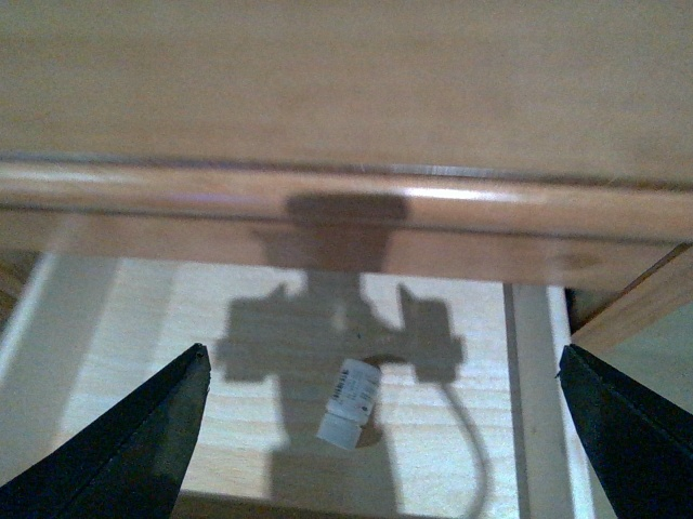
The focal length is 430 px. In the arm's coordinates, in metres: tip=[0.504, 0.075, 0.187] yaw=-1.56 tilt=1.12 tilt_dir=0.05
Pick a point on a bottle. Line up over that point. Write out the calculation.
Bottle: pixel (349, 403)
Going straight down, the gripper lands at: (382, 487)
Offset right in the picture ~ -0.021 m
Offset up in the picture ~ 0.051 m
Picture right, in the arm's axes = (cos(yaw), sin(yaw)) = (cos(-1.56), sin(-1.56)) = (0.011, -1.000)
Picture up, in the arm's axes = (-sin(yaw), cos(yaw)) = (1.000, 0.011)
Move = offset right * picture right + offset up * picture up = -0.021 * (0.011, -1.000) + 0.051 * (1.000, 0.011) = (0.051, 0.022) m
New position = tip + move = (0.504, 0.075) + (0.051, 0.022) = (0.555, 0.097) m
Length of the move = sqrt(0.051**2 + 0.022**2) = 0.056 m
Lined up already (within 0.02 m)? 0.056 >= 0.02, so no
